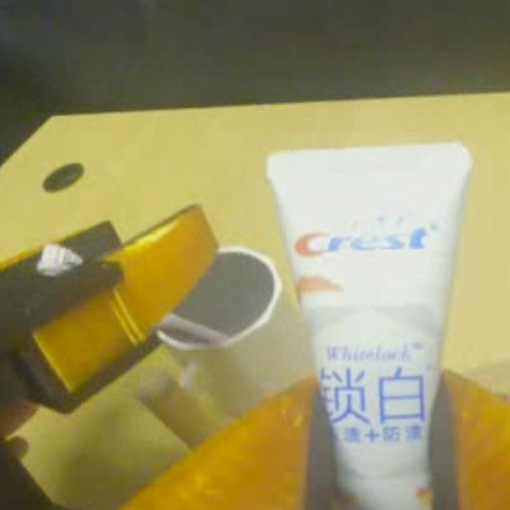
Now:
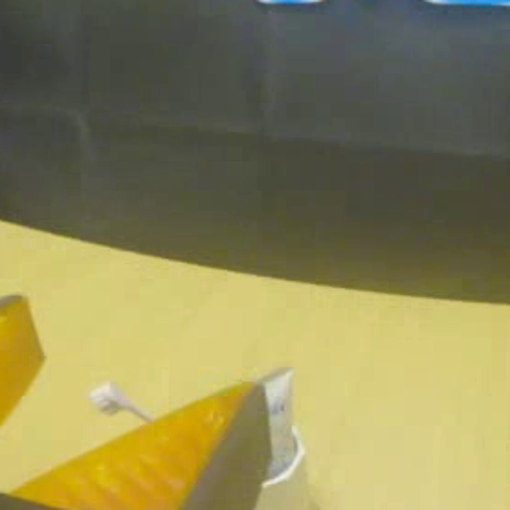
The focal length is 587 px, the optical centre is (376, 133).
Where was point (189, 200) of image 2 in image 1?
[290, 37]
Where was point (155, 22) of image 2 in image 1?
out of view
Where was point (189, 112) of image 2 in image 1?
out of view
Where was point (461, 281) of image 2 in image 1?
out of view
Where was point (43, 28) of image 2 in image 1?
out of view
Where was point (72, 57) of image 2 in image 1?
out of view
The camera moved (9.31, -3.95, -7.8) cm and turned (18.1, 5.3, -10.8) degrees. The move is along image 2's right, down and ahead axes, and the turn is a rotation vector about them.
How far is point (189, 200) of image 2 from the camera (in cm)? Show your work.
Match in image 1: (290, 37)
Lens distortion: too large to triangulate
Depth by eye ~ 76.9 cm
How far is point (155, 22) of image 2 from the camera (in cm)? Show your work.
Match in image 1: out of view, so can't triangulate
Depth by eye ~ 73.1 cm
